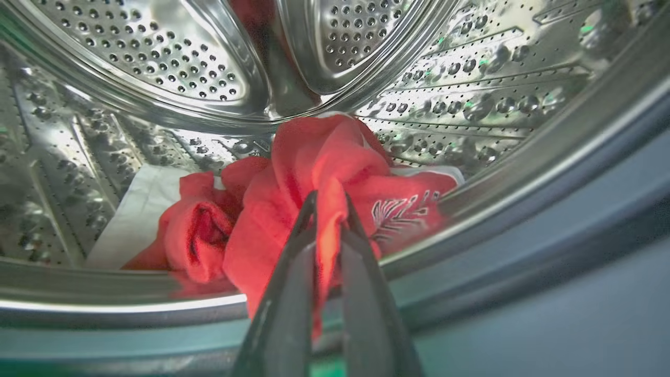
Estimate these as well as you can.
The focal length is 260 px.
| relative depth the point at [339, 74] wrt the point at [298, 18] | 58 millimetres |
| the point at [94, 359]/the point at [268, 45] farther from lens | the point at [268, 45] |
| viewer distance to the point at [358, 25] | 321 millimetres |
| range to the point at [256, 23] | 301 millimetres |
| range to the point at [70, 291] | 114 millimetres |
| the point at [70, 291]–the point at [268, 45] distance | 307 millimetres |
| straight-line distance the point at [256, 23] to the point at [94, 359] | 330 millimetres |
